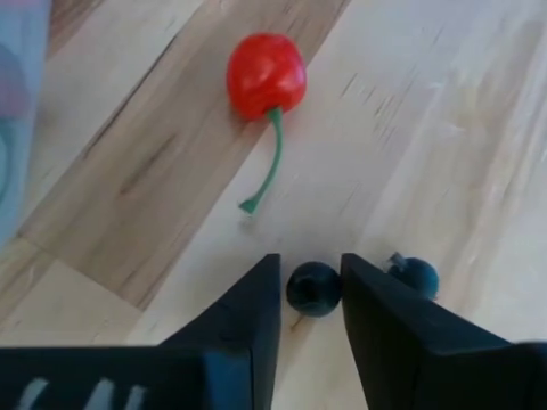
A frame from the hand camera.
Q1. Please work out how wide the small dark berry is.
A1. 1.5 cm, roughly.

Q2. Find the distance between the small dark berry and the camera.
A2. 10.1 cm from the camera.

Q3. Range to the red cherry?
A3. Around 10.4 cm.

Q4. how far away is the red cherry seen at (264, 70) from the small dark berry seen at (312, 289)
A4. Straight line: 6.3 cm.

